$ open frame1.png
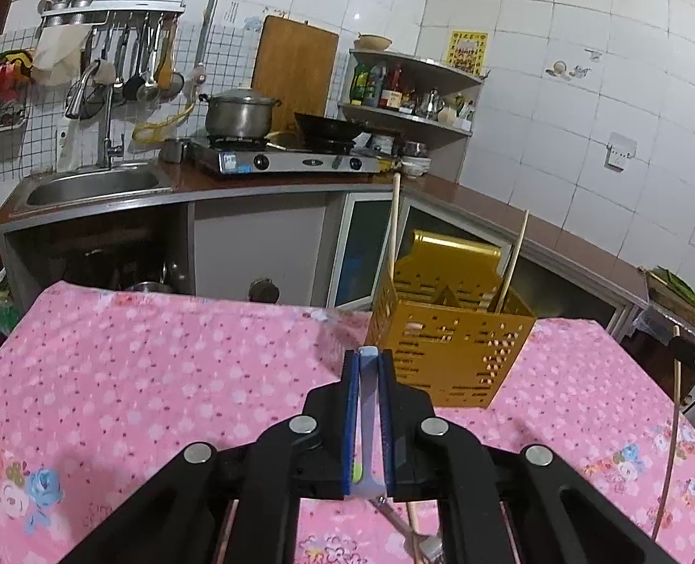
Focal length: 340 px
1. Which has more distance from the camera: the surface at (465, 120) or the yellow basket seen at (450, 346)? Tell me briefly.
Farther: the surface at (465, 120)
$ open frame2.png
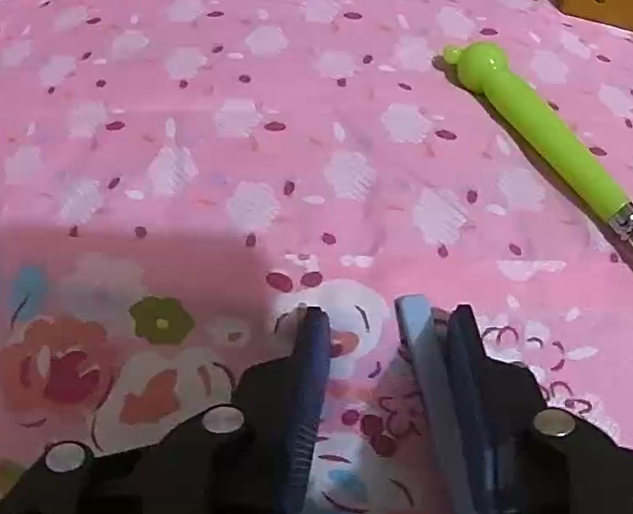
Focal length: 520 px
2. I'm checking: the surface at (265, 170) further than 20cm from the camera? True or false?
false
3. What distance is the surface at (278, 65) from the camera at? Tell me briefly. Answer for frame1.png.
Looks like 131.1cm.
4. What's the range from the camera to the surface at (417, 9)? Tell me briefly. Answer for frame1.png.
Somewhere near 162.4cm.
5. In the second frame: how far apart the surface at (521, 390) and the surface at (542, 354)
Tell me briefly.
Best guess: 4.2cm.
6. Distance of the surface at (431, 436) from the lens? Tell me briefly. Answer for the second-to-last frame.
The surface at (431, 436) sits about 7.4cm away.
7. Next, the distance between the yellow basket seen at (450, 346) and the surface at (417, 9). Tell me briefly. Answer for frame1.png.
They're about 227.1cm apart.
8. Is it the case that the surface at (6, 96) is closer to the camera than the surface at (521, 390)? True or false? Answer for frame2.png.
false
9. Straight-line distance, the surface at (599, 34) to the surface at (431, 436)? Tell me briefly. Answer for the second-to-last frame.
Close to 197.4cm.
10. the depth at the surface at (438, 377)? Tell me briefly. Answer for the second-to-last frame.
Roughly 32.8cm from the viewpoint.
